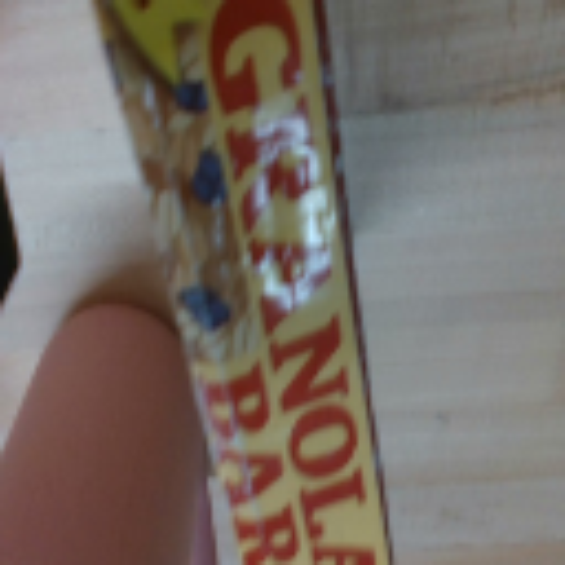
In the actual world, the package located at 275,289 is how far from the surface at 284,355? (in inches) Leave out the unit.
0.4
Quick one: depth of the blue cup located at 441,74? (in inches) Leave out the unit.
not in frame
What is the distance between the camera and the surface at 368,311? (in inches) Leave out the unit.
9.0
